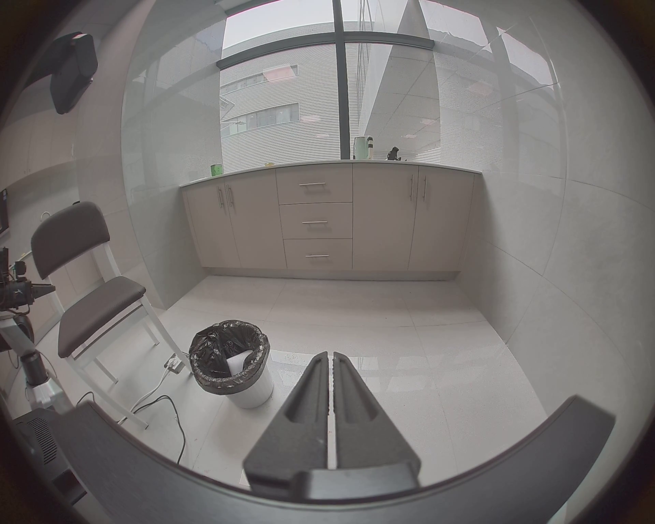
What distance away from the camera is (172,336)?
759 mm

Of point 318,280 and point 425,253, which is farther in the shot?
point 318,280

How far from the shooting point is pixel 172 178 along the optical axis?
930 millimetres

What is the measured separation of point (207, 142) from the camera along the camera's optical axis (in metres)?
1.182

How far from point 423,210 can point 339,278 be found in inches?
28.51

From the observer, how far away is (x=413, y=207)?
0.946 meters

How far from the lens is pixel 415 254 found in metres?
1.070

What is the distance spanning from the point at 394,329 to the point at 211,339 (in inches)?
31.52

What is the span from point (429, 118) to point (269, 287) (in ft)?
6.216

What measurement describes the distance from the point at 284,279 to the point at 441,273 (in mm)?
1173

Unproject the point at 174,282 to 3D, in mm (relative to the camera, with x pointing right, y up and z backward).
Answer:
(-1104, -143, -1023)

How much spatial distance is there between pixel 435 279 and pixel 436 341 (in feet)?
1.971

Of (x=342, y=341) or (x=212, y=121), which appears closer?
(x=342, y=341)

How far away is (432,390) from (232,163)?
2173 mm

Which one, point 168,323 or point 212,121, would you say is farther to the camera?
point 212,121

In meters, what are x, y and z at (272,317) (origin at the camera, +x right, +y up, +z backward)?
(-0.311, -0.309, -0.946)

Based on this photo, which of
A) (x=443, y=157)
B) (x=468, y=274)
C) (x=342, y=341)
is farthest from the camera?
(x=443, y=157)

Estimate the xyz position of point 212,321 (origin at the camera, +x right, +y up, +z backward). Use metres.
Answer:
(-0.677, -0.346, -0.901)

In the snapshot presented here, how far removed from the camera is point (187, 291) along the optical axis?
1.145 m

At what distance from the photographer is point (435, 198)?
0.902 metres

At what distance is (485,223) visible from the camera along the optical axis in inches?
31.63

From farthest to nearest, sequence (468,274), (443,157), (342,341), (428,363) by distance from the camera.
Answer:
(443,157)
(468,274)
(342,341)
(428,363)

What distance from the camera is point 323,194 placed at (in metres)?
0.981
